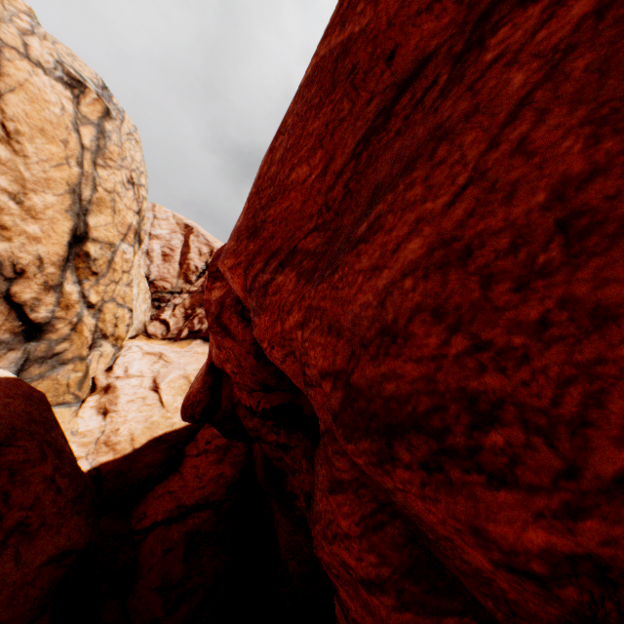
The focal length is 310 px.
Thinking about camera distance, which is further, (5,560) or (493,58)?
(5,560)

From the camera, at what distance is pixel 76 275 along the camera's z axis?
1691 cm

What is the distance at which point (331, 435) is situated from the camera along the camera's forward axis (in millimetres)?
3094

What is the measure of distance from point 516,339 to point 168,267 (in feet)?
128

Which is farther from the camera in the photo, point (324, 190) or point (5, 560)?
point (5, 560)

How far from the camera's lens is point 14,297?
1430 cm

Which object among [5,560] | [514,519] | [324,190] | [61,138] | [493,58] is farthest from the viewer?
[61,138]

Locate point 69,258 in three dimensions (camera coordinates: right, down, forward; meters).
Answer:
(-12.73, -2.79, 16.39)

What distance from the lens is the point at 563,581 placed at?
117 centimetres

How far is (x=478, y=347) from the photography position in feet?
4.67

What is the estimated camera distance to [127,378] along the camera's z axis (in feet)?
62.4

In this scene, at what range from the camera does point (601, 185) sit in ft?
4.20

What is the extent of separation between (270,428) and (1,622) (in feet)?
17.1

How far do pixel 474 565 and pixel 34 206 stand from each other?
19653 mm

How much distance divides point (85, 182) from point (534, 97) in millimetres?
20792

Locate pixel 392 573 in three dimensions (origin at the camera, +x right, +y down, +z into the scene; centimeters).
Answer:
(60, 194, 231)

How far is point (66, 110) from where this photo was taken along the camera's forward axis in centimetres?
1545

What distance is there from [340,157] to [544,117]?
166 centimetres

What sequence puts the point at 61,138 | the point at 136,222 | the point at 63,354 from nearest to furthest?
the point at 61,138
the point at 63,354
the point at 136,222

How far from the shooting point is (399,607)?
2217 mm

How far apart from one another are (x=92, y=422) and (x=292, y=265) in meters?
19.3

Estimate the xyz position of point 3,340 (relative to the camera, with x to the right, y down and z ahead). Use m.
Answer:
(-14.09, 1.31, 14.24)

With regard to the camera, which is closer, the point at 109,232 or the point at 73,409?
the point at 73,409
